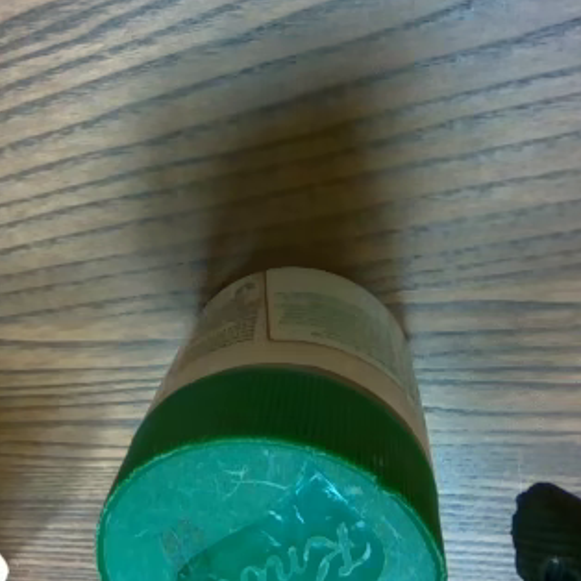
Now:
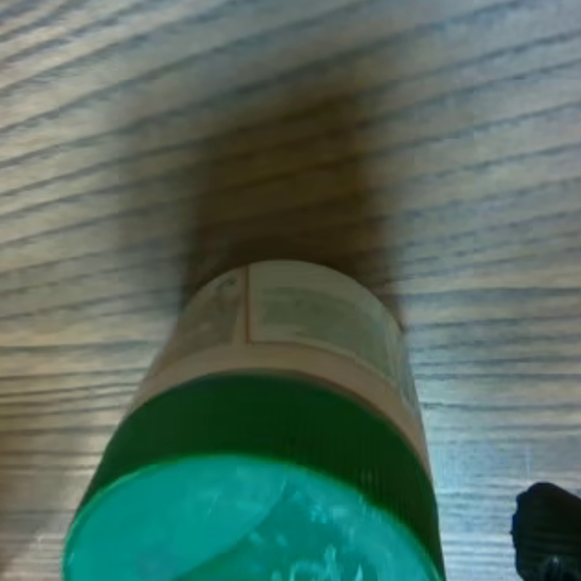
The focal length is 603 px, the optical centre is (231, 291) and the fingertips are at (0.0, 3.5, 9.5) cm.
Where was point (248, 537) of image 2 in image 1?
[268, 514]
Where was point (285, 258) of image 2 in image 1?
[300, 265]
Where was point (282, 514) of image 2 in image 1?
[300, 494]
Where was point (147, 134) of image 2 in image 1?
[175, 145]
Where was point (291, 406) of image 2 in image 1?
[309, 397]
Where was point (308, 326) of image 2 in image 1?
[323, 327]
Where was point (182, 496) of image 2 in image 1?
[209, 476]
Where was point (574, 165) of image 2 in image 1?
[570, 189]
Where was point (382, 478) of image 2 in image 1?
[391, 463]
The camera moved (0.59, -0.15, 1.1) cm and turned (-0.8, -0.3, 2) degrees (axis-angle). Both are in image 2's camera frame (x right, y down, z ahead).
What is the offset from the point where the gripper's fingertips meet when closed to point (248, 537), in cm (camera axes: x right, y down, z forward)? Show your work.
In image 1: (268, 514)
Lens distortion: small
With the camera's turn undone = (268, 514) rotated by (0.8, 0.3, -2) degrees = (279, 503)
Parallax in y = 503 - 537 = -34 px
Pixels from centre = 503 - 291 = 212 px
Depth = (focal length · move down - pixels from centre · move ahead) / parallax = (603 · (-0.15) - 212 · 1.1) / (-34) = (-90.45 - 233.2) / (-34) = -323.65 / (-34) = 9.5 cm
Right of the camera = (x - centre x) · depth / focal length = (248 - 231) · 9.5 / 603 = 0.3 cm
Down from the camera = (y - centre y) · depth / focal length = (537 - 291) · 9.5 / 603 = 3.9 cm
From the fingertips = (right, down, depth) - fingertips = (0.3, 3.9, 9.5) - (0.0, 3.5, 9.5) = (0.3, 0.4, 0.0) cm
Between the fingers? yes
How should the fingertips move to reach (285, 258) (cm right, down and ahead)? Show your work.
In image 1: (300, 265)
Lens distortion: small
With the camera's turn undone = (300, 265) rotated by (0.8, 0.3, -2) degrees = (302, 254)
Parallax in x = 302 - 285 = 17 px
Pixels from centre = 302 - 231 = 71 px
Depth = (focal length · move right - pixels from centre · move ahead) / parallax = (603 · 0.59 - 71 · 1.1) / 17 = (355.77 - 78.1) / 17 = 277.67 / 17 = 16.3 cm
Right of the camera = (x - centre x) · depth / focal length = (285 - 231) · 16.3 / 603 = 1.5 cm
Down from the camera = (y - centre y) · depth / focal length = (258 - 291) · 16.3 / 603 = -0.9 cm
From the fingertips = (right, down, depth) - fingertips = (1.5, -0.9, 16.3) - (0.0, 3.5, 9.5) = (1.5, -4.4, 6.8) cm
Between the fingers? no
